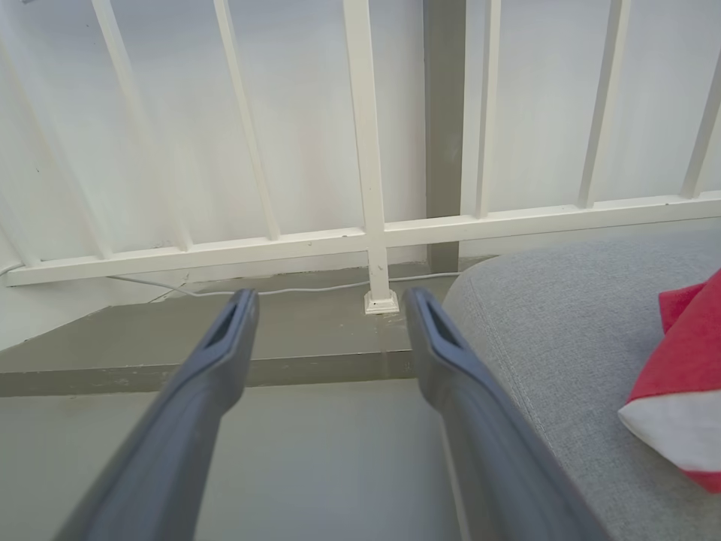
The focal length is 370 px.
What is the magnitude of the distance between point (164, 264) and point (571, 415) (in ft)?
2.39

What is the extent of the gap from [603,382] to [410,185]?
0.71 m

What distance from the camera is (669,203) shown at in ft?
2.25

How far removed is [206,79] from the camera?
78.1cm

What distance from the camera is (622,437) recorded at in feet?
0.77

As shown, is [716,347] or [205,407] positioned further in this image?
[716,347]

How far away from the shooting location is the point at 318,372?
27.59 inches

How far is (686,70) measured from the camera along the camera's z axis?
72.4 cm

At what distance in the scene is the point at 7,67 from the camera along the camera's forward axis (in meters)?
0.57

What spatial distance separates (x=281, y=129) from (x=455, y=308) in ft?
2.05

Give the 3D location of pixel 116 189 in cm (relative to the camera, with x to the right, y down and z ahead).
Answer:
(-62.2, -20.6, 86.9)

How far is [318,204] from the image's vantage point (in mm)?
933

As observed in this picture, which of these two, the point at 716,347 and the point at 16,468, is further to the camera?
the point at 16,468

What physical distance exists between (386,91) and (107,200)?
74.2 centimetres

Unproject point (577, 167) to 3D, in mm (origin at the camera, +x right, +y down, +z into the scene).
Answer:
(483, -231, 872)

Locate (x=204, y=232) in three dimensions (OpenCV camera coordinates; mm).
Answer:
(-423, -102, 961)

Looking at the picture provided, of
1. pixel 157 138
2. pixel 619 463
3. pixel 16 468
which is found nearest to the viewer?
pixel 619 463

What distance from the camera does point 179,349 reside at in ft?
2.39

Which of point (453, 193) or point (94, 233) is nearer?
point (94, 233)

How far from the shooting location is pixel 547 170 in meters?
0.88

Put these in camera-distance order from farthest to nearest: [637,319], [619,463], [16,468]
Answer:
[16,468]
[637,319]
[619,463]

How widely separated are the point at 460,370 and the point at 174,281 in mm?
1023

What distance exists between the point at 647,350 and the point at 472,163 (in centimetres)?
63.7
